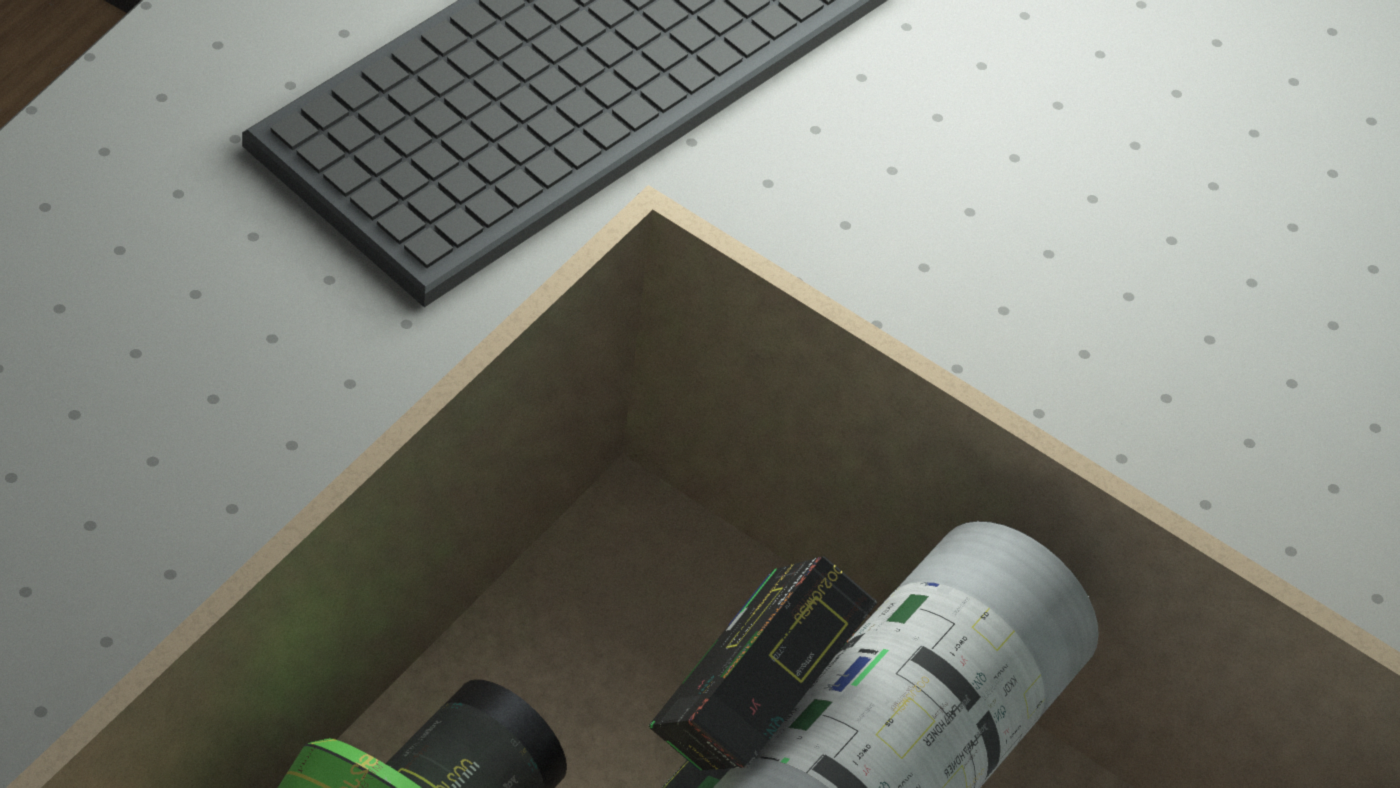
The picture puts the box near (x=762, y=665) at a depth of 4 ft.
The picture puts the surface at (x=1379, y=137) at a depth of 6 ft.
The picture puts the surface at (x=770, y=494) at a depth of 5 ft.
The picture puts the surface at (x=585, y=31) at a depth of 6 ft.
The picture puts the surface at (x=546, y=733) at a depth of 5 ft.
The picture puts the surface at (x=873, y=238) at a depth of 6 ft.
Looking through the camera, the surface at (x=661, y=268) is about 5 ft away.
